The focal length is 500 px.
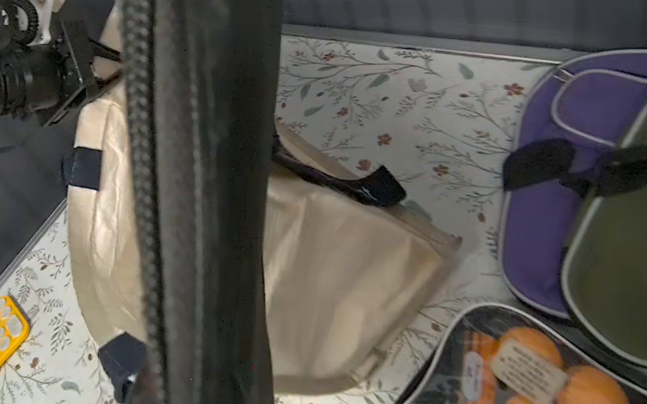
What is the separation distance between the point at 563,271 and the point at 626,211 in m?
0.071

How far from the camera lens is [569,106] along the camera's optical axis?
568 mm

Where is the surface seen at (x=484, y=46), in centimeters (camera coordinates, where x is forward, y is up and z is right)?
(67.4, 18.7, 19.3)

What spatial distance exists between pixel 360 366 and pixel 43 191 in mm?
565

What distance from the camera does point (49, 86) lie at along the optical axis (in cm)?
38.5

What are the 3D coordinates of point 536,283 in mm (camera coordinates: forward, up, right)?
(489, -56, 166)

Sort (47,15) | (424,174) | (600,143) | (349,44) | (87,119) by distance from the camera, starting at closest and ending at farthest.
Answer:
(47,15)
(87,119)
(600,143)
(424,174)
(349,44)

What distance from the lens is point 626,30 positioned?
59.5cm

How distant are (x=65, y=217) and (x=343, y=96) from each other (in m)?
0.436

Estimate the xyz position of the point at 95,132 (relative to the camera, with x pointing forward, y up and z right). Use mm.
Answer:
(439, 60, -217)

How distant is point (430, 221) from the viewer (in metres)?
0.564

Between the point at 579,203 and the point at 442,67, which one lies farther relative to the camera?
the point at 442,67

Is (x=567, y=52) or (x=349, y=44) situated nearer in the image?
(x=567, y=52)

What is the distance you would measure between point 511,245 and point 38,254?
1.925 feet

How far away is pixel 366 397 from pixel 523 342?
0.132 meters

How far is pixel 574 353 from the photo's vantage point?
449 mm

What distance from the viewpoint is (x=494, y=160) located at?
0.582m

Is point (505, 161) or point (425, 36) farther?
point (425, 36)

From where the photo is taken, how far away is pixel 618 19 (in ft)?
1.924

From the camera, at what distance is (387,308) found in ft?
1.411

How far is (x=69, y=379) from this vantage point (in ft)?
1.813

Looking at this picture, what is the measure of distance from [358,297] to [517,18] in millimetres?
400

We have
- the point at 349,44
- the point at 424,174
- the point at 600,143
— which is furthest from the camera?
the point at 349,44
